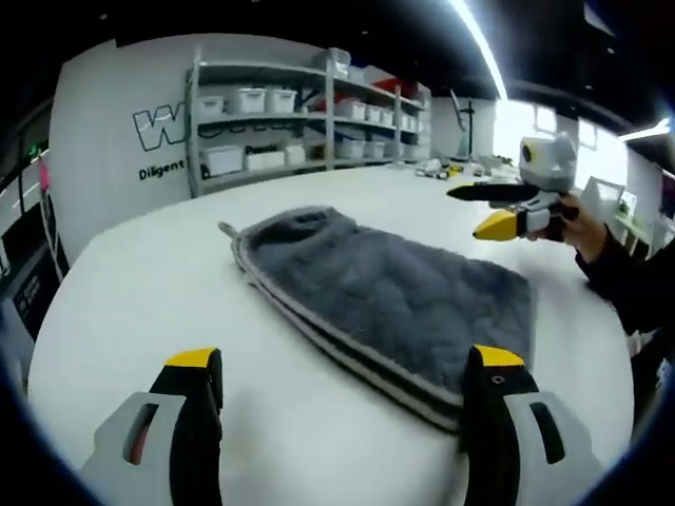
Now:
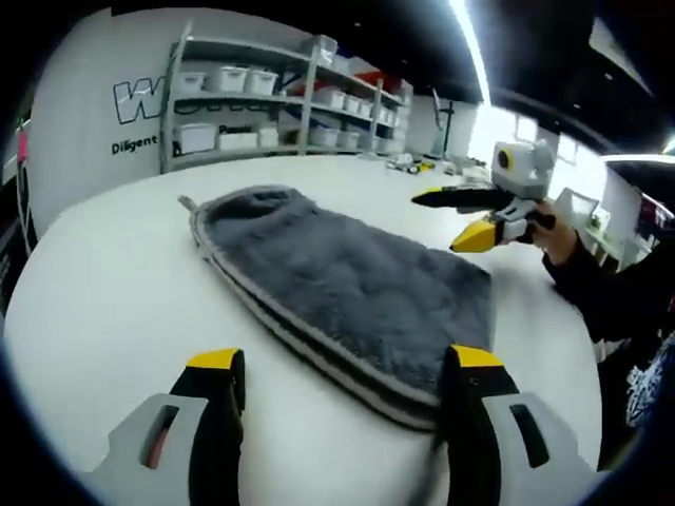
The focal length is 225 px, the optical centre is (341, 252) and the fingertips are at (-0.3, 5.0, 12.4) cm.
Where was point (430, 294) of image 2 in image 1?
[474, 304]
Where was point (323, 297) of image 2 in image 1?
[373, 316]
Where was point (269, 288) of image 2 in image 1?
[320, 311]
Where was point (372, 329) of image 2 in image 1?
[422, 344]
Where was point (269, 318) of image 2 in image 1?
[323, 340]
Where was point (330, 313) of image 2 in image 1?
[381, 331]
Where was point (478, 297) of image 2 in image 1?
[516, 303]
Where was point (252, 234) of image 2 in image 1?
[297, 258]
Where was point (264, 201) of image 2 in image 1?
[304, 224]
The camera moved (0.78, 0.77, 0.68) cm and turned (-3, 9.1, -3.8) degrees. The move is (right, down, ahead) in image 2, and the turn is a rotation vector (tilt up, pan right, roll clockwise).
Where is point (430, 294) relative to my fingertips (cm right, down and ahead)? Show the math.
In image 1: (474, 304)
Lens distortion: too large to triangulate
Depth ≈ 16.8 cm
Right of the camera ≈ 7.2 cm
Down from the camera ≈ 3.4 cm
Offset = (right, down, depth) - fingertips = (7.2, 3.4, 16.8) - (-0.3, 5.0, 12.4) = (7.5, -1.6, 4.4) cm
Would closing now pinch that exact spot? no
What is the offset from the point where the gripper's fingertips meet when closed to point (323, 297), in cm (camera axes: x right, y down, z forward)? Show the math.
In image 1: (373, 316)
Lens distortion: too large to triangulate
Depth ≈ 15.2 cm
Right of the camera = (x - centre x) * depth / focal length = (323 - 341) * 15.2 / 225 = -1.2 cm
Down from the camera = (y - centre y) * depth / focal length = (297 - 252) * 15.2 / 225 = 3.0 cm
Offset = (right, down, depth) - fingertips = (-1.2, 3.0, 15.2) - (-0.3, 5.0, 12.4) = (-0.9, -2.0, 2.8) cm
Would closing now pinch that exact spot? no
